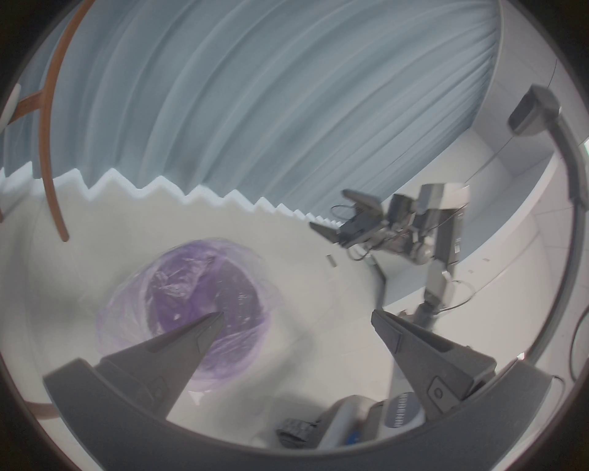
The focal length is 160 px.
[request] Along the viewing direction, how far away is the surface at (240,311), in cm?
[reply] approx. 25.8 cm
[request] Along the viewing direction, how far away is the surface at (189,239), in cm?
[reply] approx. 52.2 cm
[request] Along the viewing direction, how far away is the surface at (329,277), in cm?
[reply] approx. 110.4 cm
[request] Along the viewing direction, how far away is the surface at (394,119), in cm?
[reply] approx. 76.1 cm
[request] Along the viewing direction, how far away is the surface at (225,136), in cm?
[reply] approx. 50.1 cm
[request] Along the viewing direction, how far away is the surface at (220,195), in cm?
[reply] approx. 72.0 cm
